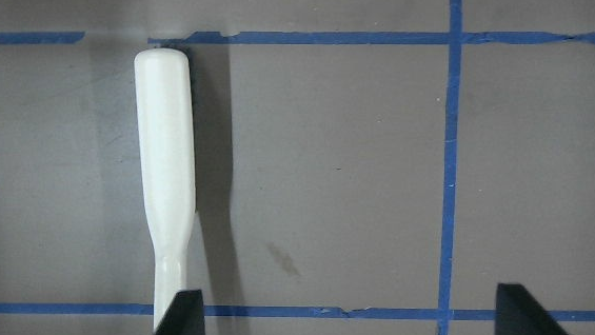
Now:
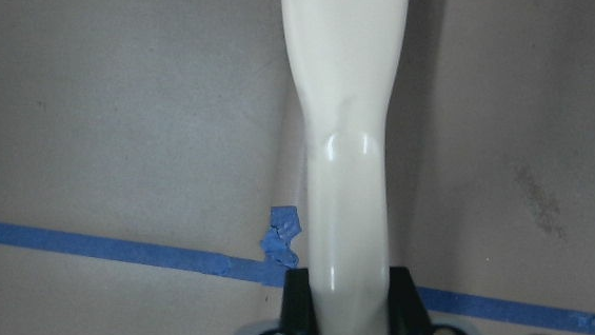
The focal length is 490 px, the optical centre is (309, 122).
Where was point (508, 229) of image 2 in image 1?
[308, 232]
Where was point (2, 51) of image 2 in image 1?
[11, 168]
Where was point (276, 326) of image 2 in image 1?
on the gripper
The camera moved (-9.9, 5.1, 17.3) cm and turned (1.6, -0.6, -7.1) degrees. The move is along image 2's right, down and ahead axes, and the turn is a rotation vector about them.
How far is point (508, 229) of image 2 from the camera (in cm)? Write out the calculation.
Same point in image 1: (308, 232)
Lens distortion: small
Corrected for the turn = (308, 232) rotated by (-1.6, 0.6, 7.1) degrees = (299, 246)
Shift in x = 299 − 508 = -209 px
Pixels from centre = 299 − 309 = -10 px
Depth = (focal length × move right − pixels from centre × move ahead) ÷ shift = (490 × (-9.9) − (-10) × 17.3) ÷ (-209) = (-4851 − (-173)) ÷ (-209) = -4678 ÷ (-209) = 22.4 cm
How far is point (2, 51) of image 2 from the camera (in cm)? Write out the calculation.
Same point in image 1: (11, 168)
Lens distortion: small
Corrected for the turn = (11, 168) rotated by (-1.6, 0.6, 7.1) degrees = (13, 145)
Shift in y = 145 − 51 = 94 px
Pixels from centre = 145 − 122 = 23 px
Depth = (focal length × move down − pixels from centre × move ahead) ÷ shift = (490 × 5.1 − 23 × 17.3) ÷ 94 = (2499 − 397.9) ÷ 94 = 2101.1 ÷ 94 = 22.4 cm
